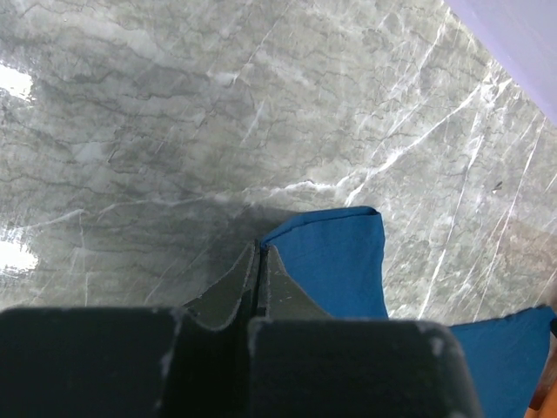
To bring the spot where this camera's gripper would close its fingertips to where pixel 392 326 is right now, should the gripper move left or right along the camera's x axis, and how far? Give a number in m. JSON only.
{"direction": "right", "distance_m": 0.017}

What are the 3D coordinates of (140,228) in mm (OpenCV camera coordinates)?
(-73, 9, 182)

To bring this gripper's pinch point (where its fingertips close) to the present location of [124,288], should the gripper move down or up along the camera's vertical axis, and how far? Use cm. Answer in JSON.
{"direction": "down", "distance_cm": 2.5}

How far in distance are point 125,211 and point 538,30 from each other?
314mm

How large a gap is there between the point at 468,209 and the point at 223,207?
9.86 inches

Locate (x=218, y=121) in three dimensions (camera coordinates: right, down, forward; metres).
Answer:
(-0.032, -0.049, 0.186)

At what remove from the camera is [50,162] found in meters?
0.154

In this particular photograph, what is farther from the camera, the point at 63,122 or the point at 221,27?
the point at 221,27

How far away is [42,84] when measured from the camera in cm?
14.5

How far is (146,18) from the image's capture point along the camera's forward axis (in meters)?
0.157

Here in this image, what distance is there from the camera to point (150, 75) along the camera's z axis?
0.164m

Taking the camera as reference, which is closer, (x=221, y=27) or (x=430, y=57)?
(x=221, y=27)

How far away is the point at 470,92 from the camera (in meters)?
0.282

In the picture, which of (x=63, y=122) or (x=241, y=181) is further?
(x=241, y=181)

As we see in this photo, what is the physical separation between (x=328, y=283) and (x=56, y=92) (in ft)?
0.681

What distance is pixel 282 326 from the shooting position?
3.3 cm

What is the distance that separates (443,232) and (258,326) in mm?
325

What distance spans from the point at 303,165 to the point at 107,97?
118 millimetres

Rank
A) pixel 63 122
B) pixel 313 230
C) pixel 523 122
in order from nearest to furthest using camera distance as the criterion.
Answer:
pixel 63 122
pixel 313 230
pixel 523 122

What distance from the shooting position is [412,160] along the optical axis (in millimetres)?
269

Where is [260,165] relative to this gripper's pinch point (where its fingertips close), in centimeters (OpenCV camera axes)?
(-0.4, -4.6, 5.7)

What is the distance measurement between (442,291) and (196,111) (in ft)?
0.981

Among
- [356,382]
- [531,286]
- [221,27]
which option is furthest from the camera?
[531,286]

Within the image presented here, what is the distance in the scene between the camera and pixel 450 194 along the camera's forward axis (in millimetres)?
306

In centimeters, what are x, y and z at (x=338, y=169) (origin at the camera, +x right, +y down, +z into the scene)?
(4.2, -2.9, 23.6)

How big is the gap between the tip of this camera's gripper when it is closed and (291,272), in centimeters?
9.6

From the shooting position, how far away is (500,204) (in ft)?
1.161
